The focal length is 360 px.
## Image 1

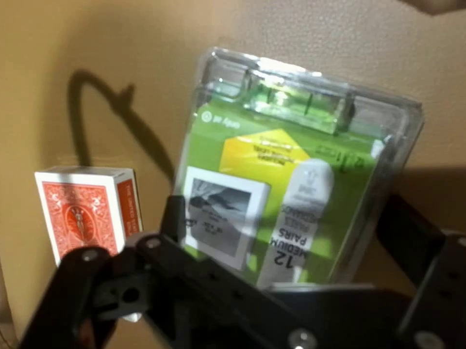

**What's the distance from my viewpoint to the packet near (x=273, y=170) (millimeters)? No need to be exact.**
About 150 mm.

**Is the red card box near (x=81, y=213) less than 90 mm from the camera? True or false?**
False.

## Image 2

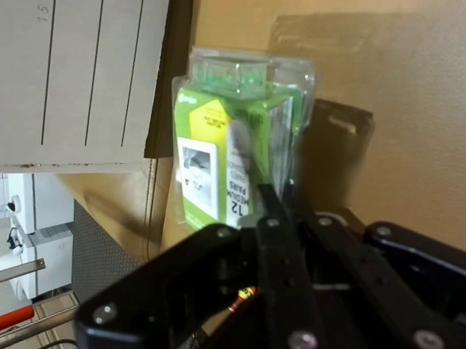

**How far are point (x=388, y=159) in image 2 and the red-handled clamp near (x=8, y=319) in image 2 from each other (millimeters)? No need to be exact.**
About 594 mm.

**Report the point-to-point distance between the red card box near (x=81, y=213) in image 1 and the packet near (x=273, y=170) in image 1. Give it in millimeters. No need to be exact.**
About 126 mm.

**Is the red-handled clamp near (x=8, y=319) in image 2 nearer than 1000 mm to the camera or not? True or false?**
True.

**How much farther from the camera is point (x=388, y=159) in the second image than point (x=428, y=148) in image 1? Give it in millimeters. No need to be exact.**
47 mm.

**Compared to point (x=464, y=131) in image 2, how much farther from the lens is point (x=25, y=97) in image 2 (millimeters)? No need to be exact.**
About 129 mm.

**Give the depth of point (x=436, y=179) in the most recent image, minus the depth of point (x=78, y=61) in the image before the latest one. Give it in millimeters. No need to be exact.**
-38 mm.

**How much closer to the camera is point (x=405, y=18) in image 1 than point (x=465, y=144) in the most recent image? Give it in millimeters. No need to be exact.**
27 mm.

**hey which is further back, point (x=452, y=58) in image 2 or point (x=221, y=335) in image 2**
Point (x=452, y=58) in image 2.

